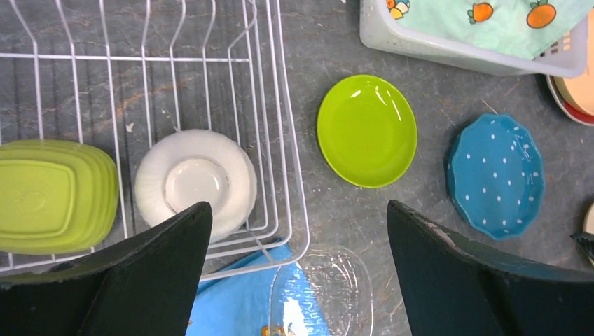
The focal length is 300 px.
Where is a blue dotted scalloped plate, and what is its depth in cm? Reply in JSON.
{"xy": [496, 171], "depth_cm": 48.2}
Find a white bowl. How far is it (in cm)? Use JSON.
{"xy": [197, 167], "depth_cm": 25.6}
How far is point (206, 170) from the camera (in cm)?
25.8
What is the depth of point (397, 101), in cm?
42.1
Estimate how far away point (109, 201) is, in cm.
27.4
